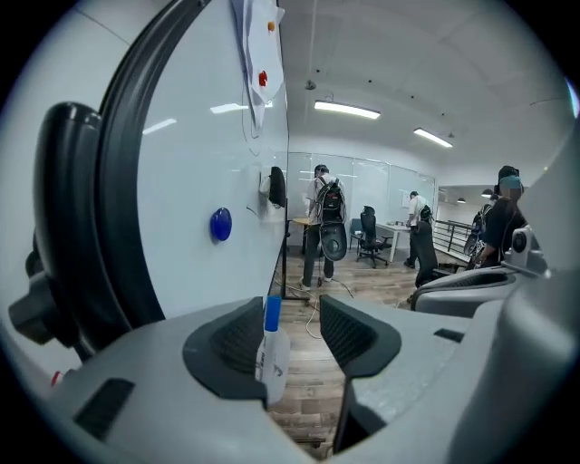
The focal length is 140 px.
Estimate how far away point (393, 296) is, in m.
1.530
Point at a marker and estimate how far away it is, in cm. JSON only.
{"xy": [271, 352], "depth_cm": 12.3}
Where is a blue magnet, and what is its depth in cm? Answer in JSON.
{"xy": [220, 223], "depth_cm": 10.6}
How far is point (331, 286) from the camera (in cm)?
180.1
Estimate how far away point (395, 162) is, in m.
2.787
